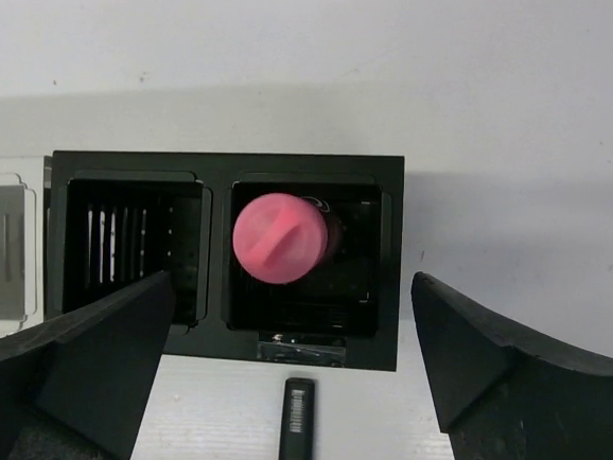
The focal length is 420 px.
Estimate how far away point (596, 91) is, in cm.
31.7
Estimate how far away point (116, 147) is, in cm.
35.7
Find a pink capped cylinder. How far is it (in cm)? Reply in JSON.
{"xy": [281, 237], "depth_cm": 18.4}
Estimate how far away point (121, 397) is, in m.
0.109
